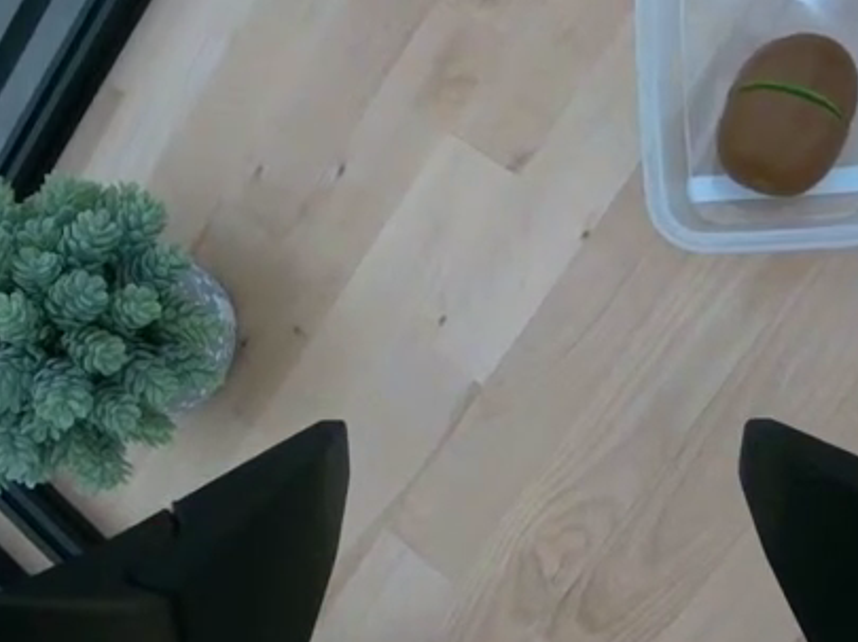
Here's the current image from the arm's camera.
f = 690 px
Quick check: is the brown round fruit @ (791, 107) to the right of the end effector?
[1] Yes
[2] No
[1] Yes
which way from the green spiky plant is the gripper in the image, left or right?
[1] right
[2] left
[1] right
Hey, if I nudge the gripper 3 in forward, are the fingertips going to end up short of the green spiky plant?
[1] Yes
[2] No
[1] Yes
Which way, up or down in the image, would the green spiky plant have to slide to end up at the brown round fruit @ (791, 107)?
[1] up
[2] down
[1] up
